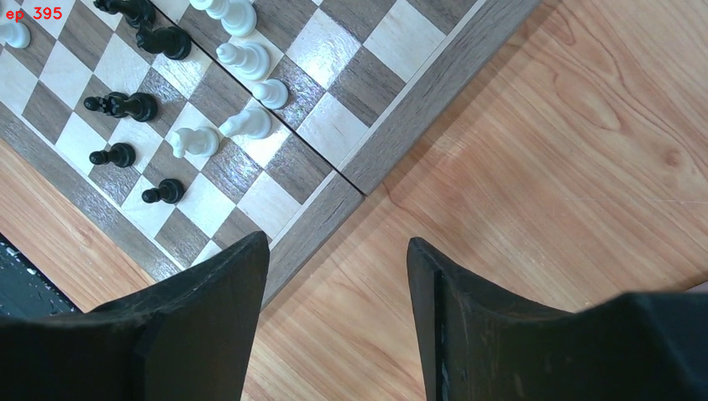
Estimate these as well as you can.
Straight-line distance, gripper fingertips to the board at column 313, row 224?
6.2 centimetres
